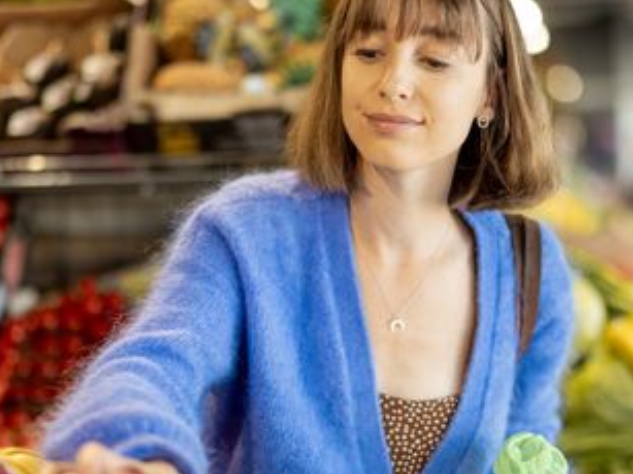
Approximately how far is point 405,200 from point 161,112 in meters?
1.66

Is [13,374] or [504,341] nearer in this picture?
[504,341]

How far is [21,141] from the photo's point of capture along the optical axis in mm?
4015

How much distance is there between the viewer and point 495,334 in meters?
2.41

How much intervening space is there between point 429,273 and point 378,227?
0.11 meters

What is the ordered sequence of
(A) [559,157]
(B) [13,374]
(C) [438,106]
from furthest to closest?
1. (B) [13,374]
2. (A) [559,157]
3. (C) [438,106]

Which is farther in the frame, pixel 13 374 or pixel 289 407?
pixel 13 374

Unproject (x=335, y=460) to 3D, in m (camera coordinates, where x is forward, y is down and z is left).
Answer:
(2.28, 0.31, -0.03)

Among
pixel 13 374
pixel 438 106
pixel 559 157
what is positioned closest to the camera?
pixel 438 106

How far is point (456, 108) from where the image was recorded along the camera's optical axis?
2198mm

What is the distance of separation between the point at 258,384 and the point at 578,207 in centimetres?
923

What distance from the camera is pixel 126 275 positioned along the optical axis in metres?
4.56

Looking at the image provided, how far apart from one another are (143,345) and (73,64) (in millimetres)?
2485

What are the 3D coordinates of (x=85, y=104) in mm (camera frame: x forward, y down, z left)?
(4101, -335, 582)

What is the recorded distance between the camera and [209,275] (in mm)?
2192

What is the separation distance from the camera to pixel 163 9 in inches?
170

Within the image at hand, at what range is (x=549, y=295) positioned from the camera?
8.19 feet

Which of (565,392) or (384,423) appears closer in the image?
(384,423)

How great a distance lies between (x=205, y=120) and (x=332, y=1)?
601 mm

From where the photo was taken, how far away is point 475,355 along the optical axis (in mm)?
2376

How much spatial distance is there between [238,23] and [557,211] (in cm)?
586

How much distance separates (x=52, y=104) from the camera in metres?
4.10

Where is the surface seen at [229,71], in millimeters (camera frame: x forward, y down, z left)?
(4077, -416, 217)
